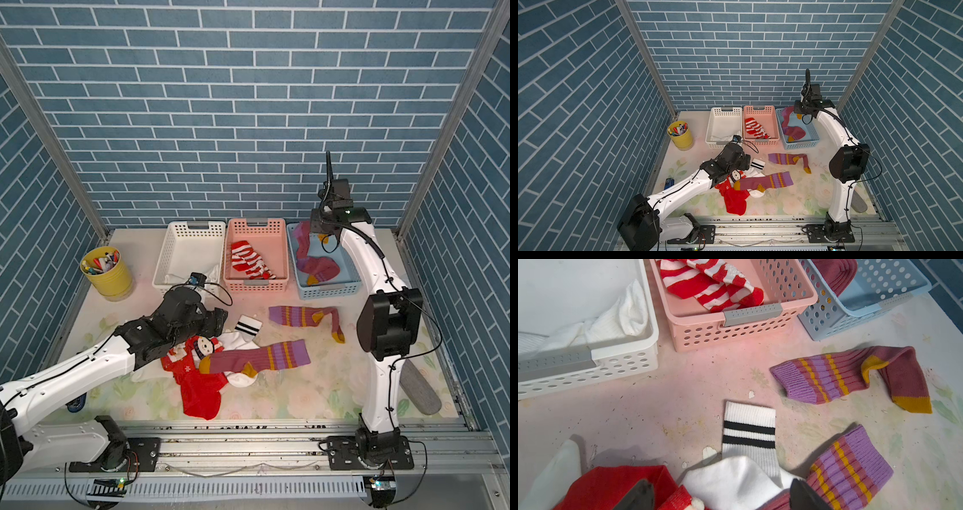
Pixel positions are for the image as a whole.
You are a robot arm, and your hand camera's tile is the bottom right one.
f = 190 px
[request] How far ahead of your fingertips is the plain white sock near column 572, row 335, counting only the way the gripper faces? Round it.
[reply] Estimated 17cm.
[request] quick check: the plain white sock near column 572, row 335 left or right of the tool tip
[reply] Left!
